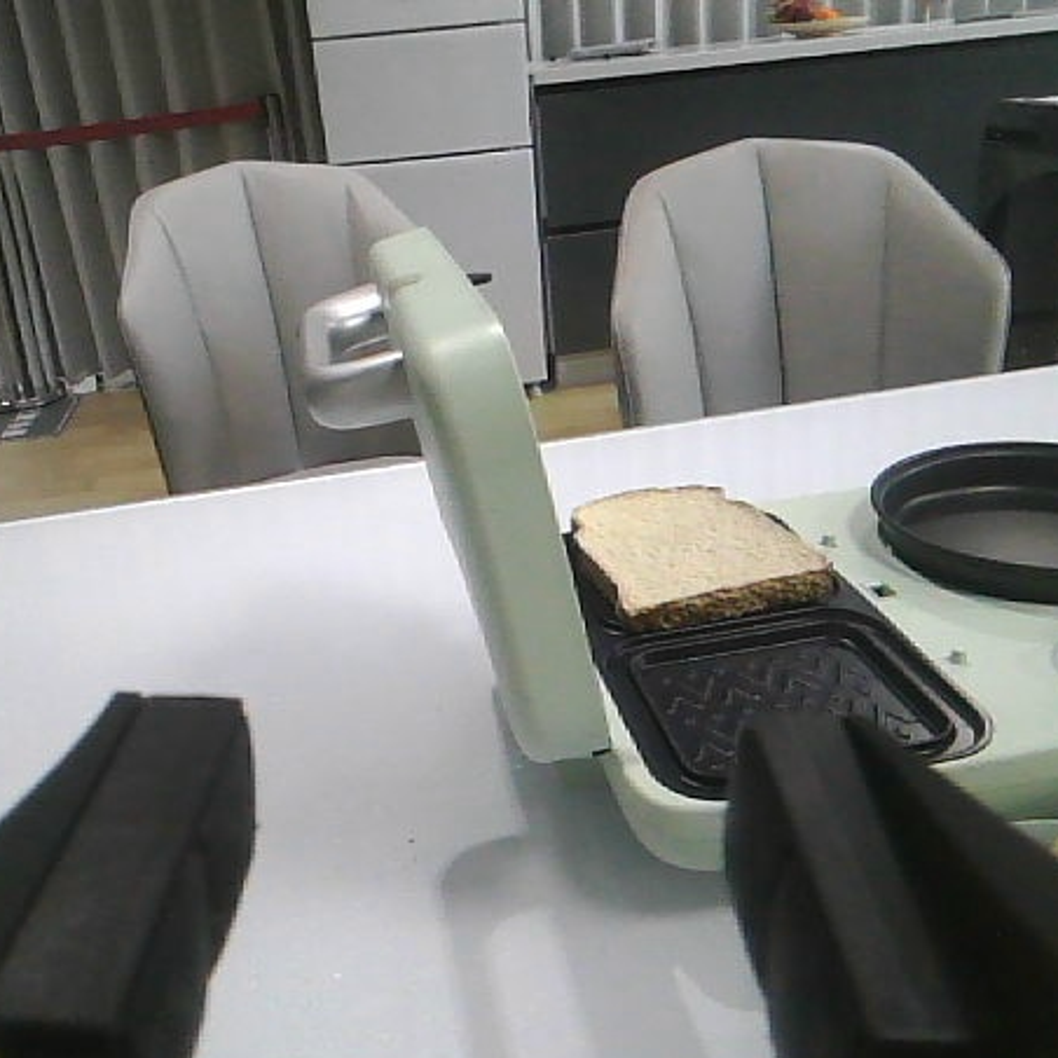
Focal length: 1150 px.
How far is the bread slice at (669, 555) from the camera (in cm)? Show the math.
Physical size ≈ 10.8 cm
Edges: (586, 570), (794, 535)
Apparent size = √((794 − 586)² + (570 − 535)²) = 211 px
Depth = focal length × physical size / apparent size = 1150 × 10.8 / 211 = 58.9 cm
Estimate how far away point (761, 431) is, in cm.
94.1
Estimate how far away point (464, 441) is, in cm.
32.7
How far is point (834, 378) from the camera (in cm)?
146.3
